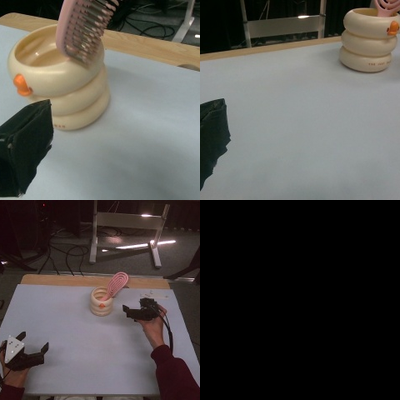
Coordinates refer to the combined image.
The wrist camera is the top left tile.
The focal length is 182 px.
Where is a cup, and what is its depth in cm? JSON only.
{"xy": [59, 87], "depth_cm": 16.9}
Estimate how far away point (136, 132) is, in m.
0.221
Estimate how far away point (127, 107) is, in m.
0.248
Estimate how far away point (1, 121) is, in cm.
25.2
